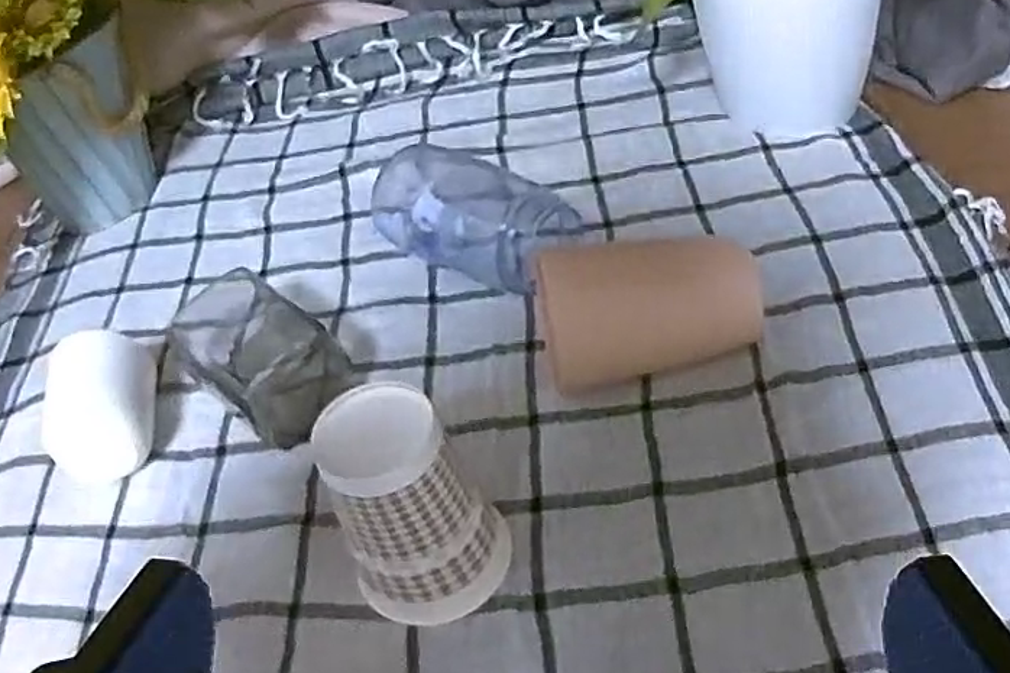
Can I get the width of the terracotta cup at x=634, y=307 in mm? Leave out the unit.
64
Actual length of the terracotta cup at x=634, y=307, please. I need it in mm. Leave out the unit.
111
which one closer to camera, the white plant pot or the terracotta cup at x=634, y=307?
terracotta cup
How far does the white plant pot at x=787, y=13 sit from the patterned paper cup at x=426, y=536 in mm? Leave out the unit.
394
